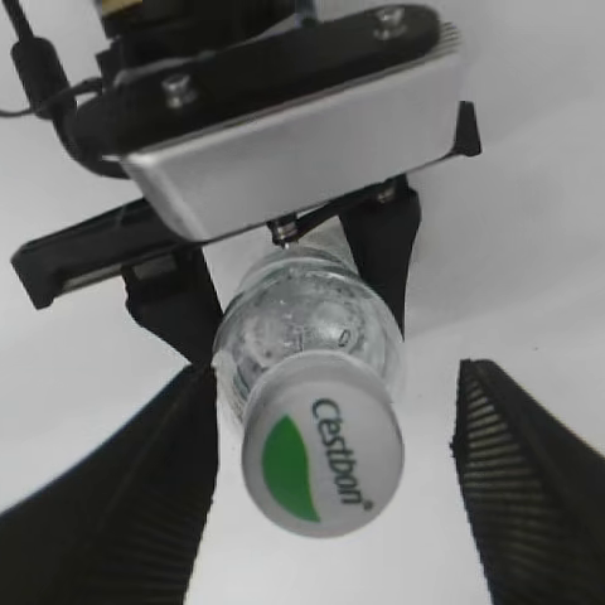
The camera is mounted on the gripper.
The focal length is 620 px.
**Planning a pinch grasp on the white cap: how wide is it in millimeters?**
Around 29 mm.

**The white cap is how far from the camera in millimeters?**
Around 112 mm.

